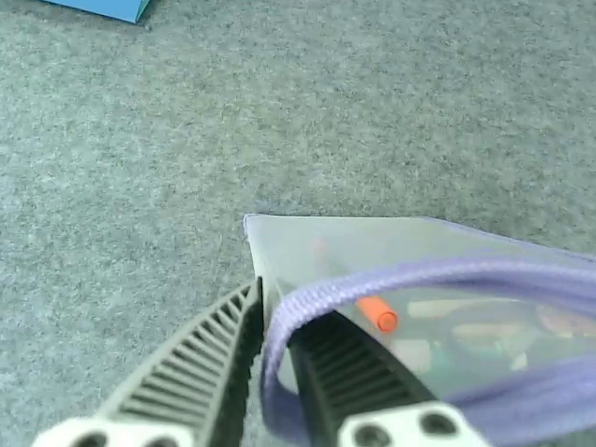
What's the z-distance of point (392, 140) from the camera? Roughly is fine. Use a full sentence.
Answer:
The distance between the camera and point (392, 140) comes out to 329 millimetres.
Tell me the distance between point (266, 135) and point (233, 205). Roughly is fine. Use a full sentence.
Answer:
The distance of point (266, 135) from point (233, 205) is about 63 millimetres.
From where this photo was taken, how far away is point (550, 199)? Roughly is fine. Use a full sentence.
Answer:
Relative to the camera, point (550, 199) sits at a depth of 316 millimetres.
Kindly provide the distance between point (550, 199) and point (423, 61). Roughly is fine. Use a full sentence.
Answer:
The straight-line distance between point (550, 199) and point (423, 61) is 148 millimetres.
